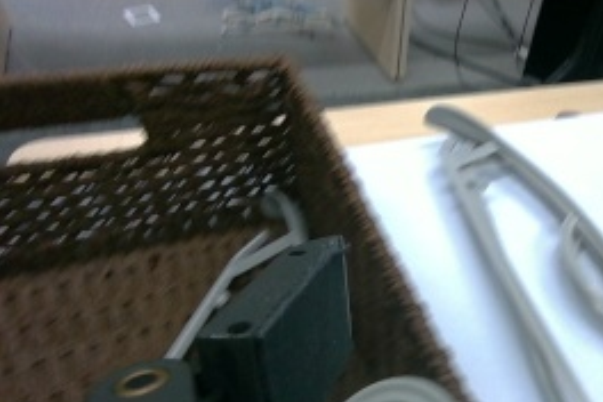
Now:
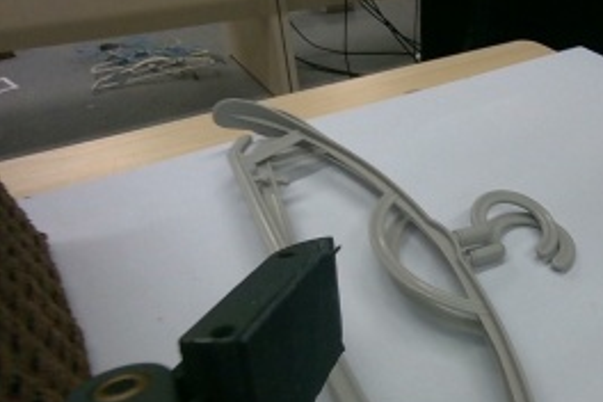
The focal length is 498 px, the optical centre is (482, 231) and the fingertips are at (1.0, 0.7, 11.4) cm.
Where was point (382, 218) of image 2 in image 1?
[569, 235]
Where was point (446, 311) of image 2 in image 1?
out of view
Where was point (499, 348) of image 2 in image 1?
out of view
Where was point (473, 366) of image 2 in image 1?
out of view
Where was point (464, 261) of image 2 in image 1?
out of view
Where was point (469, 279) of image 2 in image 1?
out of view
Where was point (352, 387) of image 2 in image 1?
[564, 368]
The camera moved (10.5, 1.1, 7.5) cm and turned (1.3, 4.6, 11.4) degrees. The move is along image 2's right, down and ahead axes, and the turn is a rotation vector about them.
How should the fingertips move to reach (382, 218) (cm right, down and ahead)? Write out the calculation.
Same point in image 1: (569, 235)
Lens distortion: small
With the camera's turn undone = (569, 235) rotated by (-1.3, -4.6, -11.4) degrees = (529, 233)
Parallax in x = 529 - 382 = 147 px
Pixels from centre = 529 - 482 = 47 px
Depth = (focal length · move right - pixels from centre · move ahead) / parallax = (498 · 10.5 - 47 · 7.5) / 147 = (5229 - 352.5) / 147 = 4876.5 / 147 = 33.2 cm
Right of the camera = (x - centre x) · depth / focal length = (382 - 482) · 33.2 / 498 = -6.7 cm
Down from the camera = (y - centre y) · depth / focal length = (218 - 231) · 33.2 / 498 = -0.9 cm
Offset = (right, down, depth) - fingertips = (-6.7, -0.9, 33.2) - (1.0, 0.7, 11.4) = (-7.7, -1.6, 21.8) cm
Is that point where the fingertips would close? no
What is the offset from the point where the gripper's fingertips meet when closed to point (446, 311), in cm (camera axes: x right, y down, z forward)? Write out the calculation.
Same point in image 1: out of view, so can't triangulate
Depth ≈ 29.3 cm
Right of the camera = (x - centre x) · depth / focal length = (446 - 482) · 29.3 / 498 = -2.1 cm
Down from the camera = (y - centre y) · depth / focal length = (311 - 231) · 29.3 / 498 = 4.7 cm
Offset = (right, down, depth) - fingertips = (-2.1, 4.7, 29.3) - (1.0, 0.7, 11.4) = (-3.1, 4.0, 17.9) cm
Is that point where the fingertips would close? no
